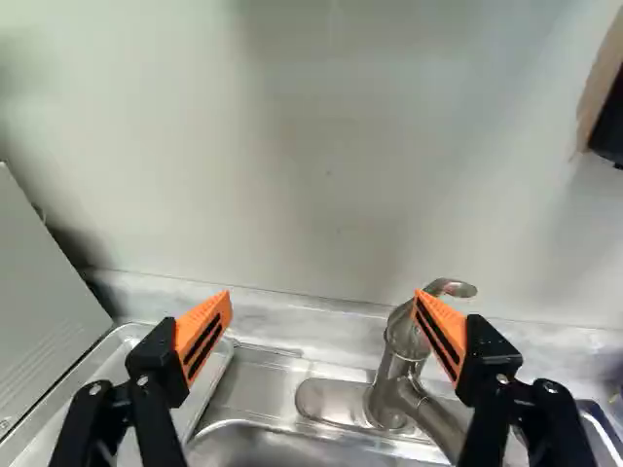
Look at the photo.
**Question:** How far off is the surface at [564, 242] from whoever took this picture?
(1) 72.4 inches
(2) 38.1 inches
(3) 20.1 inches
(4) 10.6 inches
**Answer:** 4

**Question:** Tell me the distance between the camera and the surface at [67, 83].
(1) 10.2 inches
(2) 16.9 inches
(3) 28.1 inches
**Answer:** 1

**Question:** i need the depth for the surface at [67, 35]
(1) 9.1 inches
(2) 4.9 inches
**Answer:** 1

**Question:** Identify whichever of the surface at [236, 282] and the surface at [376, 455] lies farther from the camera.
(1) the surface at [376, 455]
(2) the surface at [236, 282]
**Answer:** 2

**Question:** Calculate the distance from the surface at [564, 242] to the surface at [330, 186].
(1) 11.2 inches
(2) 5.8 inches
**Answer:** 1

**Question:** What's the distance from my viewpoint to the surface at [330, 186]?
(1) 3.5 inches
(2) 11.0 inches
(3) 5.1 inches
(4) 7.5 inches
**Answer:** 2

